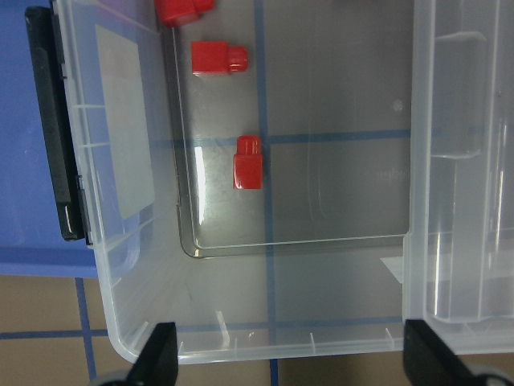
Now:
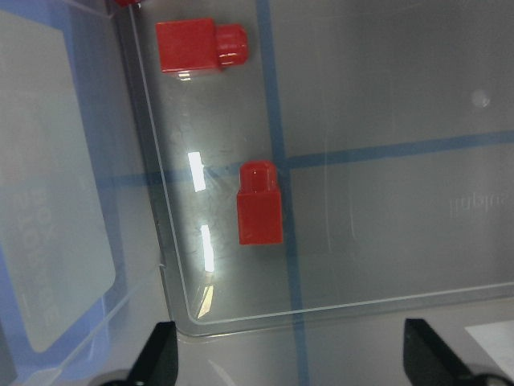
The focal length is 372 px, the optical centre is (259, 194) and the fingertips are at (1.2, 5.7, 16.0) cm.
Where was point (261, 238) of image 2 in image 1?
[248, 185]
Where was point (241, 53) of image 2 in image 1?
[243, 65]
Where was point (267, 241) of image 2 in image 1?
[251, 188]
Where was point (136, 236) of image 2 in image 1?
[164, 182]
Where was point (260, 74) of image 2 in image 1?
[255, 79]
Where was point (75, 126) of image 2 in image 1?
[140, 102]
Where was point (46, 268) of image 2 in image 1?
[126, 176]
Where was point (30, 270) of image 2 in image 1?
[121, 174]
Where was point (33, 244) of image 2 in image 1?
[122, 161]
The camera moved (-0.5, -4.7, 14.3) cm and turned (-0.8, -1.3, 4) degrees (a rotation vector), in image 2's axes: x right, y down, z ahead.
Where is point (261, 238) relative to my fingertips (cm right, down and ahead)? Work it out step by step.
In image 1: (248, 185)
Lens distortion: small
Corrected for the turn = (248, 185) rotated by (0.8, 1.3, -4) degrees = (256, 180)
Disparity in y = 180 - 238 = -58 px
Pixels from centre = 180 - 194 = -14 px
Depth = (focal length · move down - pixels from centre · move ahead) / disparity = (372 · (-4.7) - (-14) · 14.3) / (-58) = (-1748.4 - (-200.2)) / (-58) = -1548.2 / (-58) = 26.7 cm
Right of the camera = (x - centre x) · depth / focal length = (261 - 259) · 26.7 / 372 = 0.1 cm
Down from the camera = (y - centre y) · depth / focal length = (238 - 194) · 26.7 / 372 = 3.2 cm
From the fingertips = (right, down, depth) - fingertips = (0.1, 3.2, 26.7) - (1.2, 5.7, 16.0) = (-1.1, -2.5, 10.7) cm
Would the fingertips close on that exact spot? no
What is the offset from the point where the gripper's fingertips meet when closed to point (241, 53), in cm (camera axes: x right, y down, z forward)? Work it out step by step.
In image 1: (243, 65)
Lens distortion: small
Corrected for the turn = (243, 65) rotated by (0.8, 1.3, -4) degrees = (242, 60)
Disparity in y = 60 - 53 = 7 px, too small to triangulate
Depth by eye ≈ 24.9 cm
Right of the camera = (x - centre x) · depth / focal length = (241 - 259) · 24.9 / 372 = -1.2 cm
Down from the camera = (y - centre y) · depth / focal length = (53 - 194) · 24.9 / 372 = -9.4 cm
From the fingertips = (right, down, depth) - fingertips = (-1.2, -9.4, 24.9) - (1.2, 5.7, 16.0) = (-2.4, -15.1, 8.9) cm
Would the fingertips close on that exact spot? no
